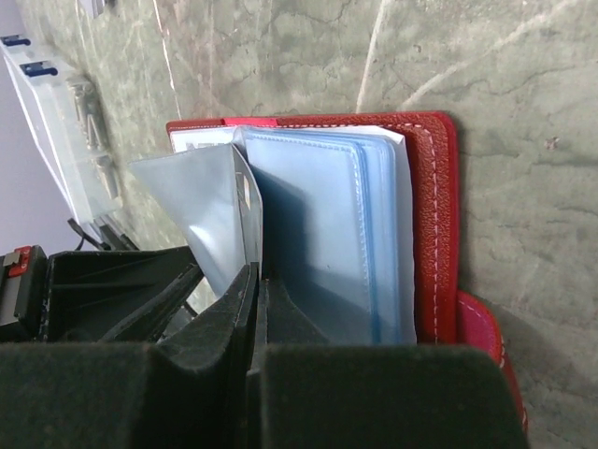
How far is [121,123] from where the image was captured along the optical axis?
30.1 cm

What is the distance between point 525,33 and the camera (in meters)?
0.069

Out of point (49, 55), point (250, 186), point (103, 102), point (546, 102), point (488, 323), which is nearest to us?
point (546, 102)

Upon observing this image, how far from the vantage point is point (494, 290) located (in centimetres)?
9.2

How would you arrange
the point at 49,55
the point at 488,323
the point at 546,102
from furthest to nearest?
the point at 49,55
the point at 488,323
the point at 546,102

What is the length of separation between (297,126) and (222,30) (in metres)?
0.053

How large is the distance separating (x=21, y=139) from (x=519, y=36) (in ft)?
2.344

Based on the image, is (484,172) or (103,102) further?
(103,102)

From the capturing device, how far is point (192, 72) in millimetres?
173

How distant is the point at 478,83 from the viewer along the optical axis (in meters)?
0.078

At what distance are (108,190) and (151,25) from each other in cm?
22.9

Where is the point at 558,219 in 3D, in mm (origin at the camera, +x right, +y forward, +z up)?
(47, 76, 1)

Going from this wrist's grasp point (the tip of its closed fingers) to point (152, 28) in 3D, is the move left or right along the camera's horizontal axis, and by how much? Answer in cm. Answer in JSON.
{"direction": "left", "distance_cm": 5.7}

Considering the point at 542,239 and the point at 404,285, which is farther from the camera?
the point at 404,285

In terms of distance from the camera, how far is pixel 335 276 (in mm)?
118

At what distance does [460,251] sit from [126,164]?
30.1cm

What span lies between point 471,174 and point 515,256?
19 millimetres

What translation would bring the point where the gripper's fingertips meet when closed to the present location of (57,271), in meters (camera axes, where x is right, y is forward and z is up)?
(-0.107, 0.046, -0.006)

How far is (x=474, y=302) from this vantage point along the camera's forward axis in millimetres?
94

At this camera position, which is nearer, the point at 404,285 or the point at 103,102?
the point at 404,285

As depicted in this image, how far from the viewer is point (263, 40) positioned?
4.95 inches

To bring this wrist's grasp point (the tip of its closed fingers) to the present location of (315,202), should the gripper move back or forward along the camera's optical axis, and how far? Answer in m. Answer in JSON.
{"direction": "back", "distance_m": 0.033}

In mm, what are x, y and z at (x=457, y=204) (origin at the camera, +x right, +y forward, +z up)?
(34, 90, 4)

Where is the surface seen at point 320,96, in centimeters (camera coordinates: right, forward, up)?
(0.6, 11.5, 3.6)

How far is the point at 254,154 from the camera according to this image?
13.8 centimetres

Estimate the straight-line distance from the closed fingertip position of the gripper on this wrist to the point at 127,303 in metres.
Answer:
0.089

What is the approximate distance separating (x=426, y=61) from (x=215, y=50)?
3.71 inches
